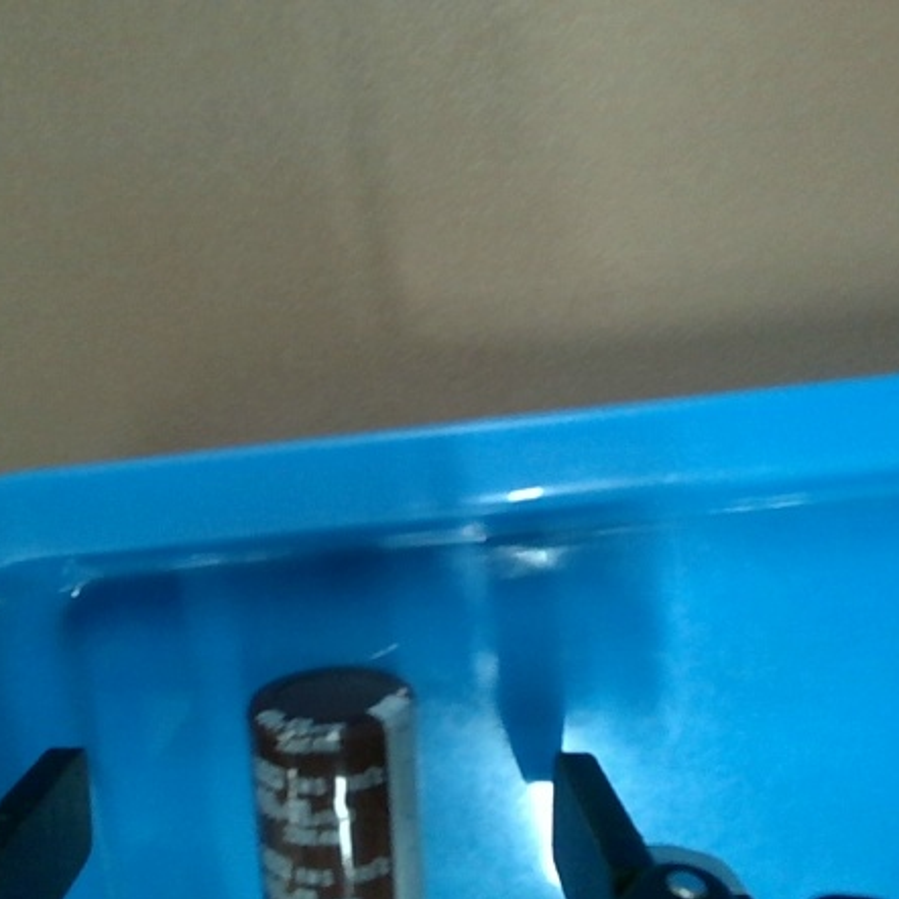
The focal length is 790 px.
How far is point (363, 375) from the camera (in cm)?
14.6
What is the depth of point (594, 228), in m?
0.141
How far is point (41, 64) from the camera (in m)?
0.139
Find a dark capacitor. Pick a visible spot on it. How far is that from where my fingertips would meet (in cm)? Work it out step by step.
Where the fingertips would meet: at (321, 794), depth ≈ 16.4 cm
Dark capacitor: at (334, 818), depth ≈ 12.8 cm
Ahead = object depth - fingertip depth = 12.8 - 16.4 = -3.6 cm
Right of the fingertips ≈ 0.4 cm
Down from the fingertips ≈ -1.0 cm
Straight-line distance = sqrt(ahead^2 + right^2 + down^2) = sqrt((-3.6)^2 + 0.4^2 + (-1.0)^2) = 3.8 cm
